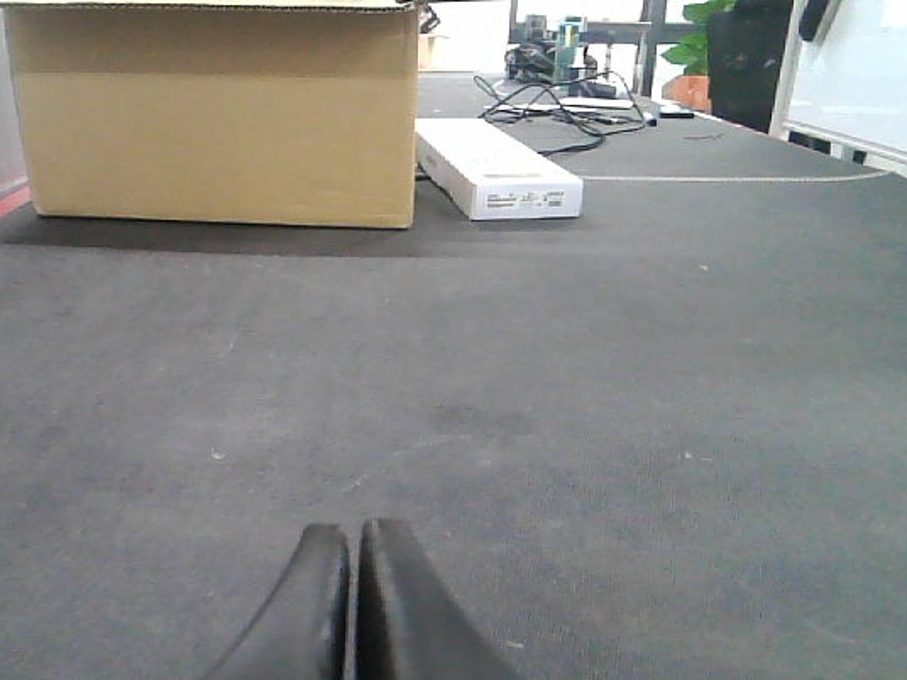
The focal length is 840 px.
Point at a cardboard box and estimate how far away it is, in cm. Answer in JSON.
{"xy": [215, 109], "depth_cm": 94.2}
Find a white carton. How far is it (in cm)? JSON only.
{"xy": [498, 170], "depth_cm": 109.5}
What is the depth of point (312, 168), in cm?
96.7
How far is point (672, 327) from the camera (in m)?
0.70
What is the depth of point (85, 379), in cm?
59.4
